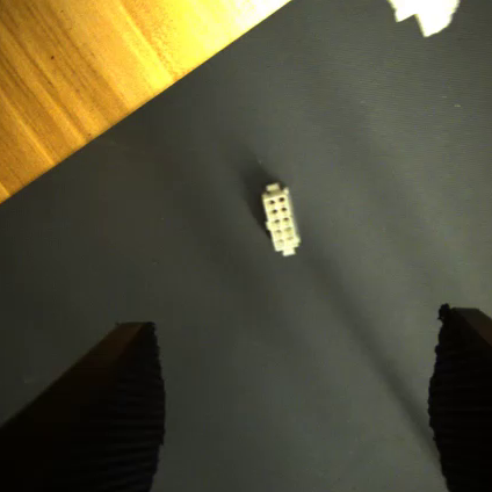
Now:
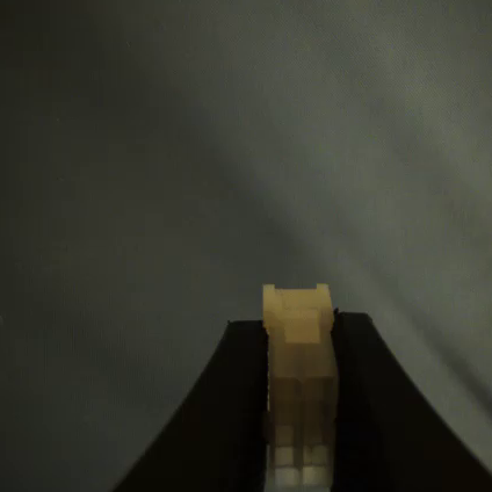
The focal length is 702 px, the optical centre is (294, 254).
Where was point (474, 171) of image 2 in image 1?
[455, 257]
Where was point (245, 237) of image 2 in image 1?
[273, 296]
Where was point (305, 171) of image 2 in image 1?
[324, 248]
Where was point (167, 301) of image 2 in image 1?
[205, 344]
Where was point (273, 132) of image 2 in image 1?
[301, 217]
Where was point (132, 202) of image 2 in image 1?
[187, 263]
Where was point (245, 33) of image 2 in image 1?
[287, 141]
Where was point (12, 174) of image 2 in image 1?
[94, 235]
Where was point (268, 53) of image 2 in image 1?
[303, 158]
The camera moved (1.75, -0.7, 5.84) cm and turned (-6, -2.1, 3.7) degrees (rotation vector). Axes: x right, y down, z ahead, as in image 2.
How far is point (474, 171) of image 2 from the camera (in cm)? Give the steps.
Match in image 1: (455, 257)
Lens distortion: small
With the camera's turn undone = (455, 257) rotated by (6, 2.1, -3.7) degrees = (481, 172)
Shift in x = 481 - 474 = 7 px, too small to triangulate
Estimated depth ≈ 22.4 cm
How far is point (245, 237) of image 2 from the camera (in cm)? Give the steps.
Match in image 1: (273, 296)
Lens distortion: small
With the camera's turn undone = (273, 296) rotated by (6, 2.1, -3.7) degrees = (299, 223)
Shift in x = 299 - 245 = 54 px
Pixels from centre = 299 - 294 = 5 px
Depth = (focal length · move right - pixels from centre · move ahead) / shift = (702 · 1.75 - 5 · 5.84) / 54 = (1228.5 - 29.2) / 54 = 1199.3 / 54 = 22.2 cm
